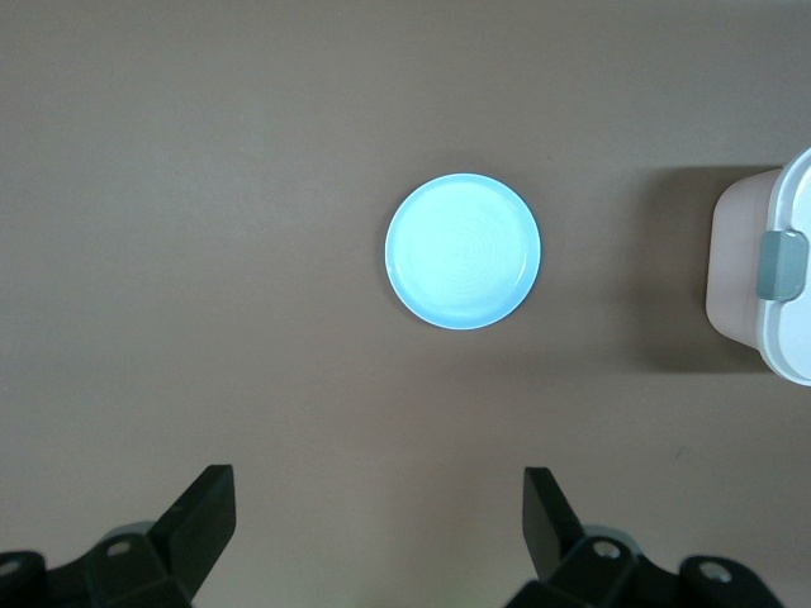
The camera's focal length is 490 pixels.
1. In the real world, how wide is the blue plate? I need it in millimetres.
186
